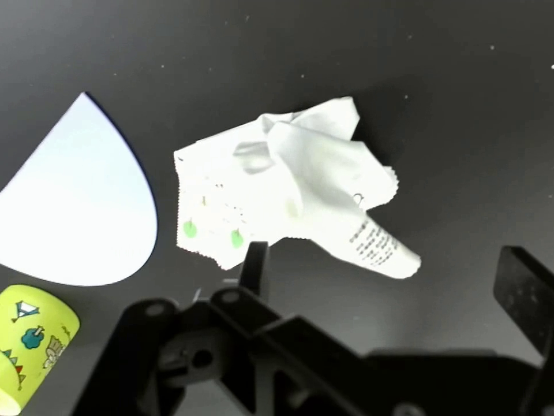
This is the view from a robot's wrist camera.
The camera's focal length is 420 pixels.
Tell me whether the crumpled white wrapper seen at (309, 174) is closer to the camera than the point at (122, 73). yes
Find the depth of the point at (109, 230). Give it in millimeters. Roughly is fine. 361 millimeters
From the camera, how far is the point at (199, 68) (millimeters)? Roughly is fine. 247 millimeters
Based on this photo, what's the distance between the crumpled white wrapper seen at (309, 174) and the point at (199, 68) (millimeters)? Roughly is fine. 100 millimeters
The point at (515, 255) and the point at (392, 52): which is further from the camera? the point at (392, 52)
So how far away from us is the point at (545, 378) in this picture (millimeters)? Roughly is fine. 74 millimeters
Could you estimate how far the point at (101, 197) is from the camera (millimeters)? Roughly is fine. 337 millimeters
